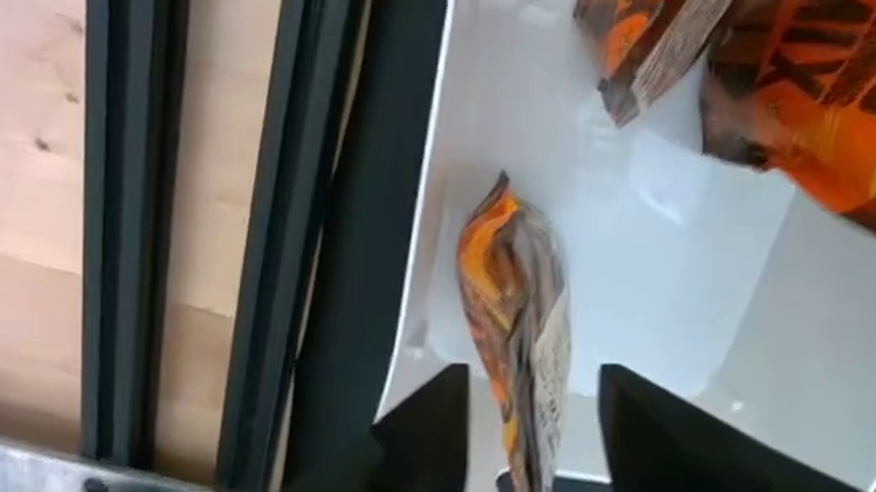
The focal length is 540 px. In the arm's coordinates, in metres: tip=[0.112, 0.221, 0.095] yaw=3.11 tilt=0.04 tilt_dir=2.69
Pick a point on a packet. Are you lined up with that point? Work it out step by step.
Packet: at (853, 89)
Where the gripper would land: (500, 259)
Offset right in the image ≈ 0.070 m
Offset up in the image ≈ 0.059 m
Image right, in the arm's axes = (cos(yaw), sin(yaw)) = (cos(3.11), sin(3.11)) = (-1.000, 0.032)
Image up, in the arm's axes = (-sin(yaw), cos(yaw)) = (-0.032, -1.000)
Move = offset right · image right + offset up · image up = 0.070 · (-1.000, 0.032) + 0.059 · (-0.032, -1.000) = (-0.072, -0.057) m
Target = tip + move = (0.112, 0.221) + (-0.072, -0.057) = (0.040, 0.164) m
Length of the move = √((-0.072)² + (-0.057)²) = 0.092 m
Lined up (within 0.02 m)? 0.092 ≥ 0.02, so no
